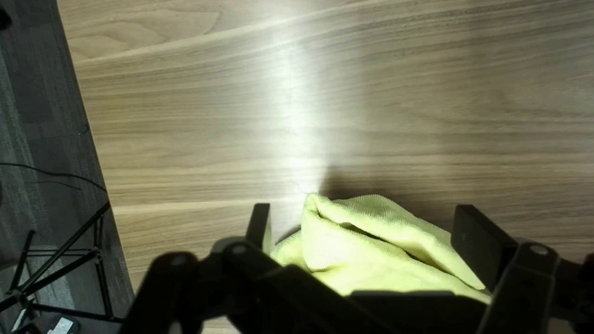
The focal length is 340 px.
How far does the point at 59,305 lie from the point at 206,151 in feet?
5.347

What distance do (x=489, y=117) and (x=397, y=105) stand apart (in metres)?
0.079

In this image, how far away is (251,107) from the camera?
0.344 meters

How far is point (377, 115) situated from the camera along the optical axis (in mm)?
319

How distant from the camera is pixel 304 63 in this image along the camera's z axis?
32.2 cm

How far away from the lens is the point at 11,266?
1.458 meters

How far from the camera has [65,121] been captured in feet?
4.203

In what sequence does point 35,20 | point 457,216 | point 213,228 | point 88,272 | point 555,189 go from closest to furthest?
point 457,216
point 555,189
point 213,228
point 35,20
point 88,272

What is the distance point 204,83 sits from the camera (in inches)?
13.71

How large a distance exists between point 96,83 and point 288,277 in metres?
0.378

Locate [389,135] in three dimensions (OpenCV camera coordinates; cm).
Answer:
(8.6, -3.2, 32.1)

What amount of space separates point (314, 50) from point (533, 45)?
0.183 m

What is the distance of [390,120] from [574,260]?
0.700 feet

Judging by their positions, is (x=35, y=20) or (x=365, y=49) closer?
(x=365, y=49)

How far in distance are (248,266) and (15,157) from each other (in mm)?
1699

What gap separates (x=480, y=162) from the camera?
0.310 meters

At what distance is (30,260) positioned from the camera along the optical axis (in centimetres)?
145.7

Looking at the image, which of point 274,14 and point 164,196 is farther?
point 164,196

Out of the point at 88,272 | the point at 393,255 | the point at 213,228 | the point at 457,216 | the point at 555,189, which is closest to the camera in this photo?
the point at 457,216

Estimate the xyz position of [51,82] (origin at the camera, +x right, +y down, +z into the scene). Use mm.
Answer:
(-910, -320, 1255)

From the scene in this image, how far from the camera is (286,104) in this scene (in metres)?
0.335

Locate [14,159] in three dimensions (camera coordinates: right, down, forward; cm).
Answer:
(-114.7, -3.9, 137.6)
